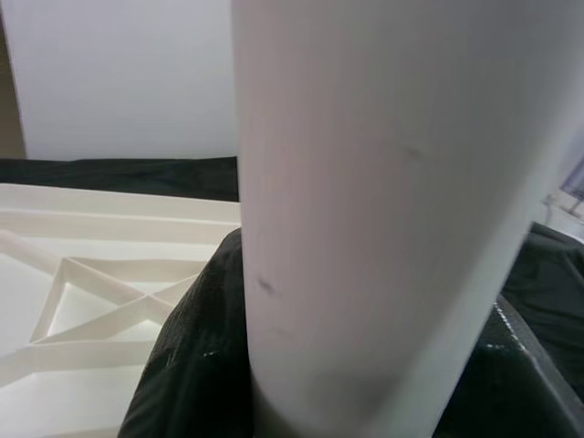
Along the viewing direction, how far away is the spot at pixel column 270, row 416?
Approx. 60 millimetres.

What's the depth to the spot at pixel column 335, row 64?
Approx. 48 millimetres.

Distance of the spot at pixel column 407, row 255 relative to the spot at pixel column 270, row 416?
Approx. 34 millimetres.

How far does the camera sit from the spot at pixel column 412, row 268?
Approx. 56 millimetres.

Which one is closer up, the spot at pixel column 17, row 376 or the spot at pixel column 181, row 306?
The spot at pixel column 181, row 306.

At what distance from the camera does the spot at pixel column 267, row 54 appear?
Approx. 52 millimetres.

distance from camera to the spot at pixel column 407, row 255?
Approx. 55 millimetres.

